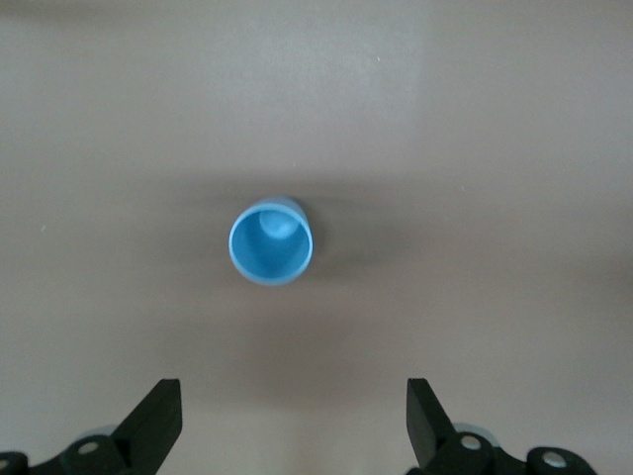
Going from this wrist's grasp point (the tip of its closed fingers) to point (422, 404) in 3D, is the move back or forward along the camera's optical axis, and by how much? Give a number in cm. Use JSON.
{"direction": "back", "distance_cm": 3.7}

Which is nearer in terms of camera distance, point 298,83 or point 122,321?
point 298,83

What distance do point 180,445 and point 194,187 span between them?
0.40 meters

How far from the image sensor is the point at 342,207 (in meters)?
0.46

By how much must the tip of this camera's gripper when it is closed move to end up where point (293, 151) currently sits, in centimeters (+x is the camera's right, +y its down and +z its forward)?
(-2.0, -16.5, 27.5)

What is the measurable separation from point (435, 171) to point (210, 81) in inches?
10.77

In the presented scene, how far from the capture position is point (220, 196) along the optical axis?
45.4 centimetres

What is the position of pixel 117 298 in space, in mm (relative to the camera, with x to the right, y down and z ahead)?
(-262, 73, 493)

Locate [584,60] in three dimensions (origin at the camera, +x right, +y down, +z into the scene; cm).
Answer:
(28.9, -19.8, 41.6)

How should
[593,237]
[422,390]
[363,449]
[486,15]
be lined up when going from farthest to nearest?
[363,449] > [593,237] > [486,15] > [422,390]

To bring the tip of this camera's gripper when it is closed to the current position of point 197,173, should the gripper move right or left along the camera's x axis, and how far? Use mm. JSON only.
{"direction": "left", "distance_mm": 132}

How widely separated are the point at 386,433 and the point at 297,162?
1.385 ft

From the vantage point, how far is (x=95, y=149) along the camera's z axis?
0.43 meters

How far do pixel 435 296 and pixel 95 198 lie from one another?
1.441 feet

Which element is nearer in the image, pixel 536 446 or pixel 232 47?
pixel 232 47

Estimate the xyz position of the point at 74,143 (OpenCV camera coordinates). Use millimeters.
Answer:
(-278, -111, 431)

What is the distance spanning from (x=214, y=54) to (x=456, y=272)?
384 mm

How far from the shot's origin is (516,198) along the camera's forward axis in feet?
1.52

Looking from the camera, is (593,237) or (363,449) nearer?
(593,237)

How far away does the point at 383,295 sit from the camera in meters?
0.50

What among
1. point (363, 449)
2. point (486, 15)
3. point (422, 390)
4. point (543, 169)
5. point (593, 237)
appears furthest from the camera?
point (363, 449)

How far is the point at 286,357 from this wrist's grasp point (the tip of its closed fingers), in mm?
378

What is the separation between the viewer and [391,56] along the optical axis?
41.0 cm

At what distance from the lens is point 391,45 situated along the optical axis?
40.6 centimetres

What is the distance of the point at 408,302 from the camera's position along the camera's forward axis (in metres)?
0.51

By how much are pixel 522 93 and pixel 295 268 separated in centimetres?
31.9

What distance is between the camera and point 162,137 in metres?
0.43
